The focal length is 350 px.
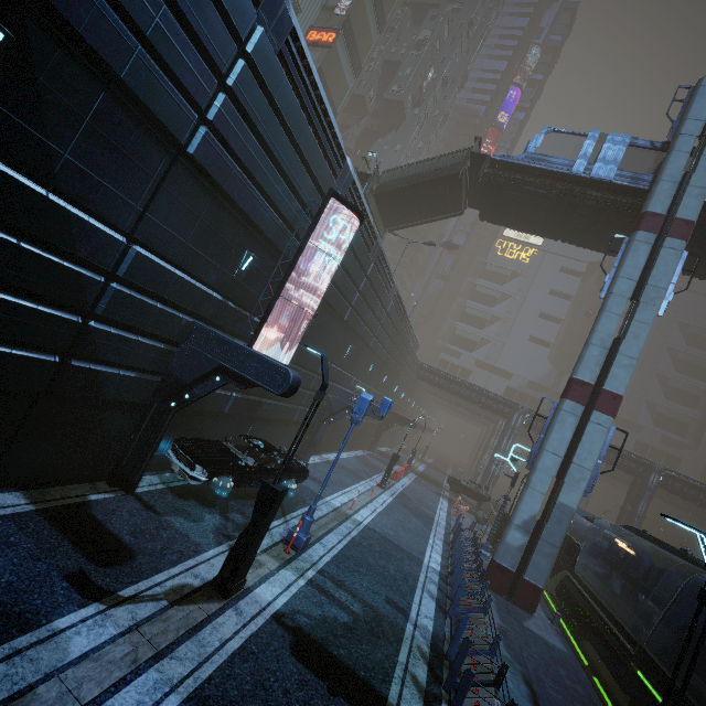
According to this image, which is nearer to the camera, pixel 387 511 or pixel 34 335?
pixel 34 335

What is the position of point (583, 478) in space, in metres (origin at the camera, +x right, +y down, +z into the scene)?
(10.02, 5.46, 15.38)

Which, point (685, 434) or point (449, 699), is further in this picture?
point (685, 434)

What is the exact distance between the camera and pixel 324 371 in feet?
27.1

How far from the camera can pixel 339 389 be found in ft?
69.1

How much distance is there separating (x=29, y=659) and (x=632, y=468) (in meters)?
47.2

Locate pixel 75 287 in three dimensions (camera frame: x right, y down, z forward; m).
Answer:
(-5.52, -1.31, 7.03)

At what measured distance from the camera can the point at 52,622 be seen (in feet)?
17.7

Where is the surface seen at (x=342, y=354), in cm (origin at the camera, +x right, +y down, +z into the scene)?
(-64, 10, 2142)

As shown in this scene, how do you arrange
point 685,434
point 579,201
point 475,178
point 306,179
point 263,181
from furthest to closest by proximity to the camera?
point 685,434 > point 475,178 > point 579,201 > point 306,179 > point 263,181

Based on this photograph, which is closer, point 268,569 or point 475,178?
point 268,569

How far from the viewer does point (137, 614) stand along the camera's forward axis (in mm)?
6219

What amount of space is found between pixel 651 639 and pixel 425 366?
3520cm

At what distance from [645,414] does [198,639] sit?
294ft

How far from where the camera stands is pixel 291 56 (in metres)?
10.2

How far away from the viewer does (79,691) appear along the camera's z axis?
15.4 feet

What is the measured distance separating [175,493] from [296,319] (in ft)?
25.7

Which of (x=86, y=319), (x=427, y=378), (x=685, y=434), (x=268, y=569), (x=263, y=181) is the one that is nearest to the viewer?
(x=86, y=319)

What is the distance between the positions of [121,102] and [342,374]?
17055 mm

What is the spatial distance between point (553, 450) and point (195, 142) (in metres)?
17.5

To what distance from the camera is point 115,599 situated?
628cm

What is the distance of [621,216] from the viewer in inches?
765

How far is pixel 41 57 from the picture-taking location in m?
5.52
